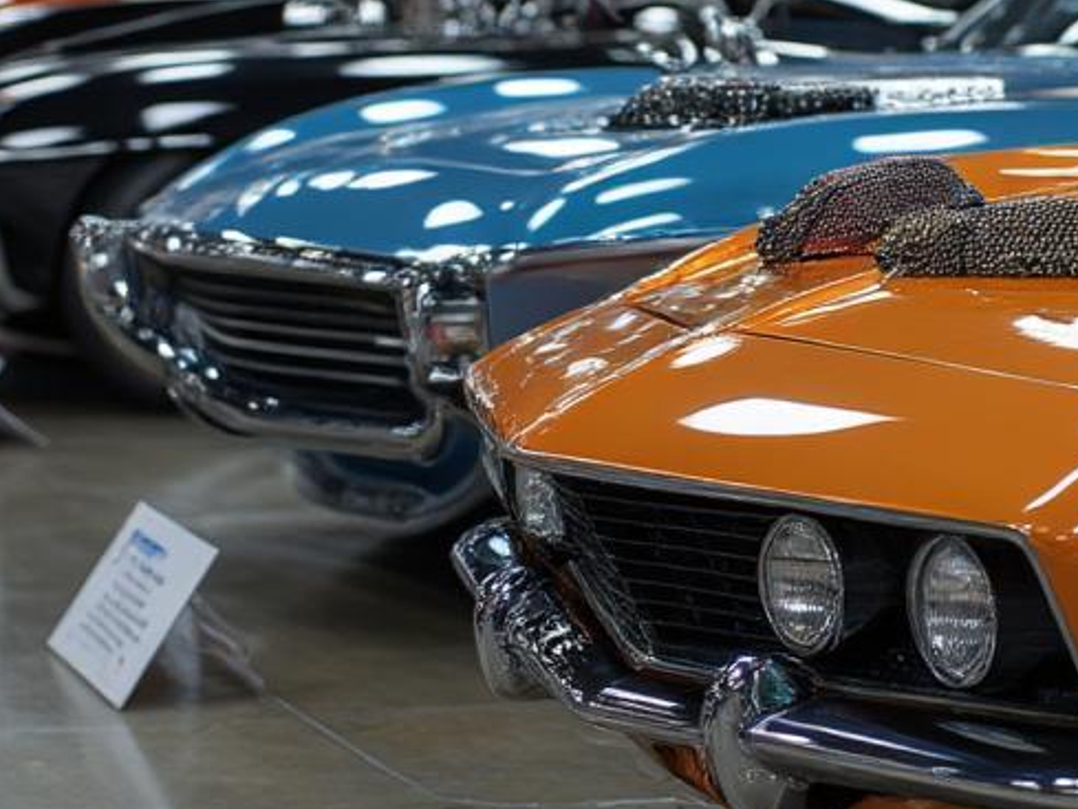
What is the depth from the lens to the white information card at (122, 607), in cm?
516.4
